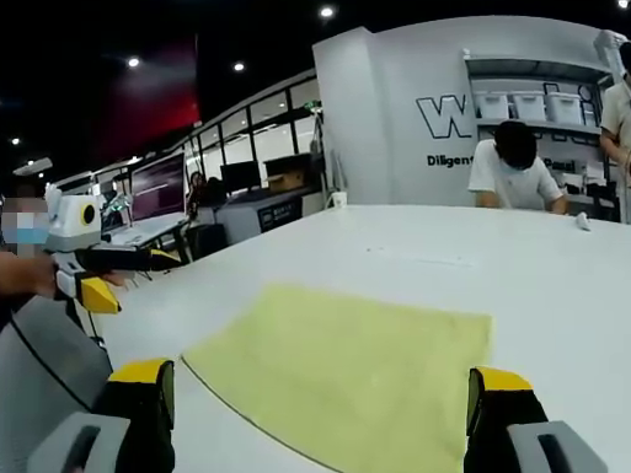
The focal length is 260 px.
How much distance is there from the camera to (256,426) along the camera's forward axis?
0.194m

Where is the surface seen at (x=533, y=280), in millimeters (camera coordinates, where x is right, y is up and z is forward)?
(410, -77, 356)

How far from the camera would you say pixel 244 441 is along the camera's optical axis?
6.93 inches

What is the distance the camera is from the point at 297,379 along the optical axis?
0.845 ft

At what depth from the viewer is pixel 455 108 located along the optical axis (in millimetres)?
2095

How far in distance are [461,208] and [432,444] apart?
1.062m

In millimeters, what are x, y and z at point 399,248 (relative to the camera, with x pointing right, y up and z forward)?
(212, -30, 635)

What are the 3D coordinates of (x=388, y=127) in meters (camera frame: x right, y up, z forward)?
(0.768, 1.164, 2.507)

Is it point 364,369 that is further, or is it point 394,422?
point 364,369

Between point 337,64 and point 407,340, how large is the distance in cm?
302.5

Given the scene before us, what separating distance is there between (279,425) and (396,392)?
0.120m

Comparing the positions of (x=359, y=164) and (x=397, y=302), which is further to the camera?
(x=359, y=164)

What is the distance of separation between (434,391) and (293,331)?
0.213 meters

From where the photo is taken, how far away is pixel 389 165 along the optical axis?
2585 millimetres

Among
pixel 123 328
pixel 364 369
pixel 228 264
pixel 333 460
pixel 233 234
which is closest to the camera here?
pixel 333 460

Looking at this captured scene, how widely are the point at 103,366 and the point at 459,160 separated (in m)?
2.840

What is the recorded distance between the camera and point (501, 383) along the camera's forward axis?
0.234ft

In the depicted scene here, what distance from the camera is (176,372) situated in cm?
27.3

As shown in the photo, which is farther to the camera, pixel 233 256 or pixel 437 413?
pixel 233 256

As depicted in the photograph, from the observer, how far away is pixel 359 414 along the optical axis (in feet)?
0.652

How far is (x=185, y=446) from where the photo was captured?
0.163m

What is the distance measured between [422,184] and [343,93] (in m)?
1.309

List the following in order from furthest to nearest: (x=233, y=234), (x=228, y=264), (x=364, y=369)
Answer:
(x=233, y=234)
(x=228, y=264)
(x=364, y=369)
